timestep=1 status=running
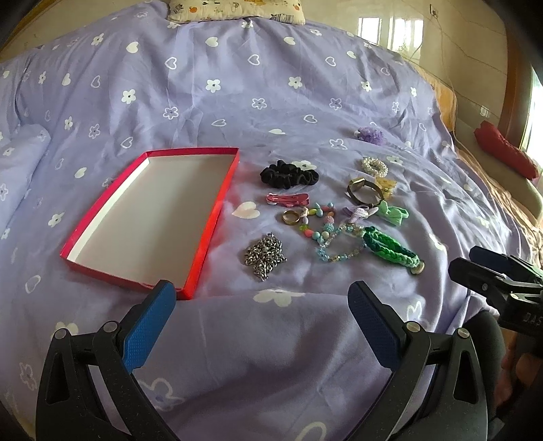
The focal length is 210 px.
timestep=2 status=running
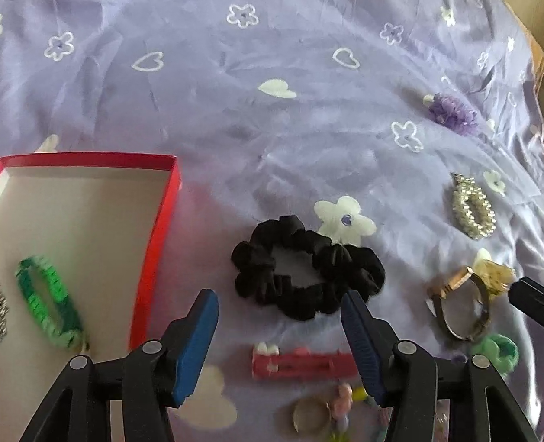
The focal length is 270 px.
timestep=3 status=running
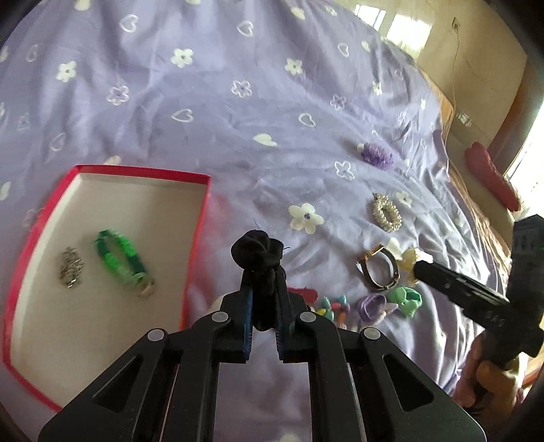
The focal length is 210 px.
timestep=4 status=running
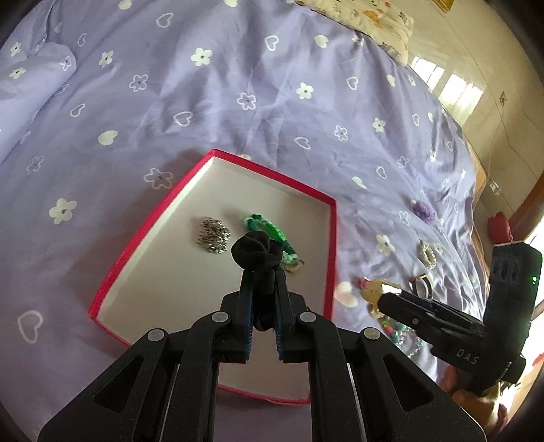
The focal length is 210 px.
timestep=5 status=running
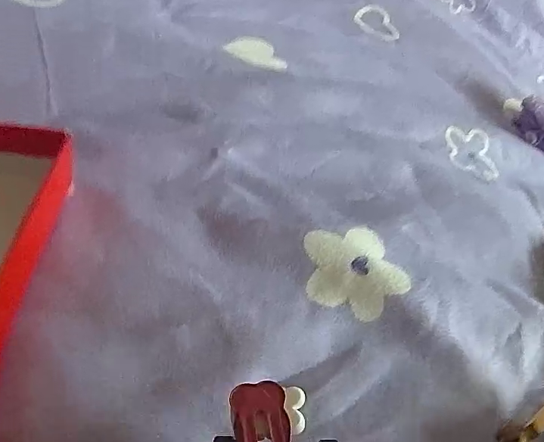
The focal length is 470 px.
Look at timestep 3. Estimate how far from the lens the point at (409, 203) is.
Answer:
333 mm.
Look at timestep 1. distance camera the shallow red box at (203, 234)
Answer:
217 mm.
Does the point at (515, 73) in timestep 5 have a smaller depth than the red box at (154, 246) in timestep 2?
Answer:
No.
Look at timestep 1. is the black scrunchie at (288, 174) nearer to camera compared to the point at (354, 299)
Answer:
No.
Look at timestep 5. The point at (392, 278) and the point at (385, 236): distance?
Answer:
22 mm.
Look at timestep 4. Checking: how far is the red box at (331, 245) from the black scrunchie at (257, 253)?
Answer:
179 mm.
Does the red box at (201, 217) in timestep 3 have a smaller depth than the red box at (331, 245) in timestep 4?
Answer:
Yes.
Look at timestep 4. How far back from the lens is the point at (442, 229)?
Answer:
490 mm.
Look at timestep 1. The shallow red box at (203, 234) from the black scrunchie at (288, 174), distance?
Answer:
171 mm.
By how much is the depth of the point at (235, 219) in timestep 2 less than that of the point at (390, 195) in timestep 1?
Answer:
132 mm.
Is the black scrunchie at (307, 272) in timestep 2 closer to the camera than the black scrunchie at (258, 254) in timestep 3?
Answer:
No.
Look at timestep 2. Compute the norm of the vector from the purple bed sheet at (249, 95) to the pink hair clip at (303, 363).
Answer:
221 mm.
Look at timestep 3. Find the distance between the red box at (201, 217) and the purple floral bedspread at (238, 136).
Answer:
171 mm.
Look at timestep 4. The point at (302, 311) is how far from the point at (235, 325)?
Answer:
28 mm.
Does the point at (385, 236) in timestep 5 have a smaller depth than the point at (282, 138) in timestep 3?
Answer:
Yes.
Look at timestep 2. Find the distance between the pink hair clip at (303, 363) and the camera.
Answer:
129 mm.
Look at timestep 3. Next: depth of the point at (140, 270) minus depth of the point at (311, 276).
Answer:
-43 mm.
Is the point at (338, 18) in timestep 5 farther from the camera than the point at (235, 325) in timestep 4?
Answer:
Yes.
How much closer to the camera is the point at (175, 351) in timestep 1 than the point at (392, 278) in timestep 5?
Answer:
52 mm.
